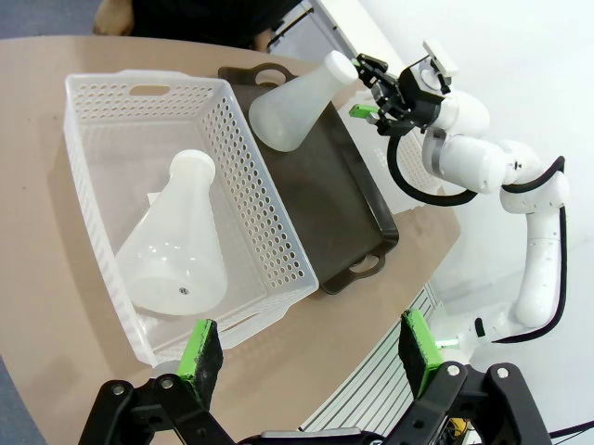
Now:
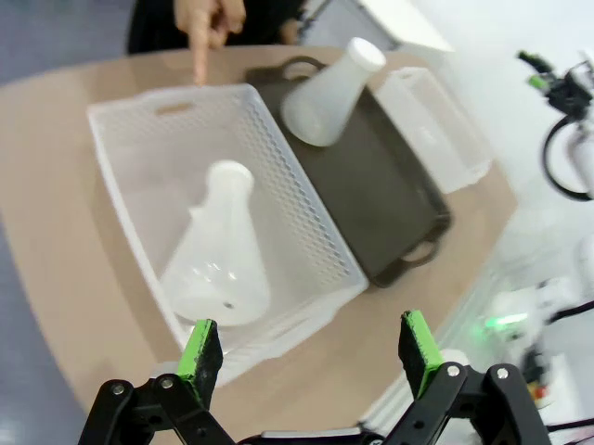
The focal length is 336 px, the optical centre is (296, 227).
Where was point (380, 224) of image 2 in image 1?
[330, 234]
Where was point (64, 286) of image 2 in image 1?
[14, 254]
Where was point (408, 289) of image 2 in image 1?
[353, 300]
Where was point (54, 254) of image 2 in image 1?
[8, 220]
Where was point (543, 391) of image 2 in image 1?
hidden
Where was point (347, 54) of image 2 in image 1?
[324, 65]
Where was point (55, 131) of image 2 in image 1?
[27, 94]
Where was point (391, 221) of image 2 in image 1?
[340, 232]
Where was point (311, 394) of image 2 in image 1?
[256, 394]
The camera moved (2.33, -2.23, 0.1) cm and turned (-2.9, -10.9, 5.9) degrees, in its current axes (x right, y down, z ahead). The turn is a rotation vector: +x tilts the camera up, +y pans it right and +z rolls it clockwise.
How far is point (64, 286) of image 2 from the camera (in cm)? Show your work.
Same point in image 1: (14, 254)
Lens distortion: too large to triangulate
Depth by eye ≈ 28.0 cm
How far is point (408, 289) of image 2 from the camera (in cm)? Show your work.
Same point in image 1: (353, 300)
Lens distortion: too large to triangulate
Depth by eye ≈ 51.0 cm
